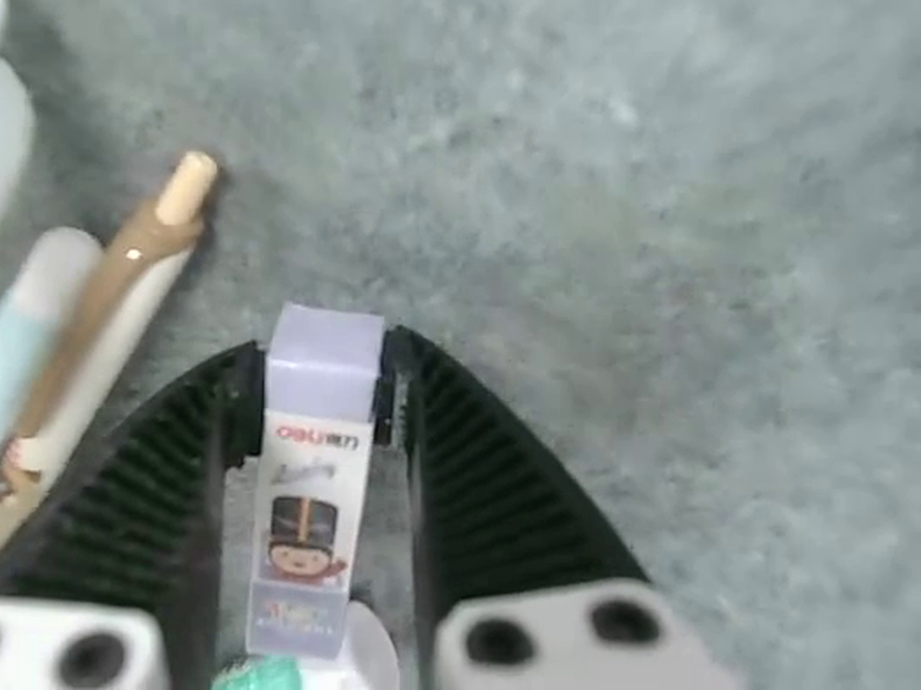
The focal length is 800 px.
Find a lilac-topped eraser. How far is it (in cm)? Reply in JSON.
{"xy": [316, 462], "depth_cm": 12.5}
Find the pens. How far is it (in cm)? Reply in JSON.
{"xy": [48, 379], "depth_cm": 13.4}
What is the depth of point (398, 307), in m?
0.138
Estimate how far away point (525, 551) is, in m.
0.088
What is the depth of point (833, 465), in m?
0.146
